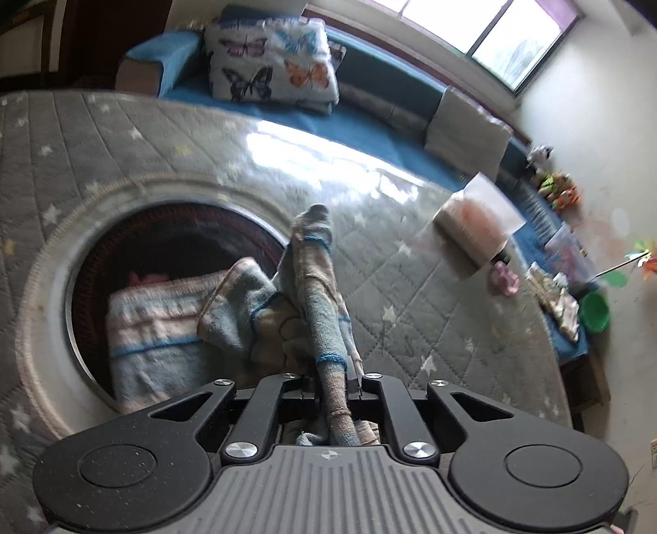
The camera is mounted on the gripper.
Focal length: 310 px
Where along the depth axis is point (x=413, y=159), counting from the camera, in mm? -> Approx. 1459 mm
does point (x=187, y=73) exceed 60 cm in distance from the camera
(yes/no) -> Yes
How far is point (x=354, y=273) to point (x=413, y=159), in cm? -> Approx. 136.0 cm
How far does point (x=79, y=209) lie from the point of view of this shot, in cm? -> Approx. 22.6 cm
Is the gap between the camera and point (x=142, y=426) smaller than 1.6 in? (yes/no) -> No
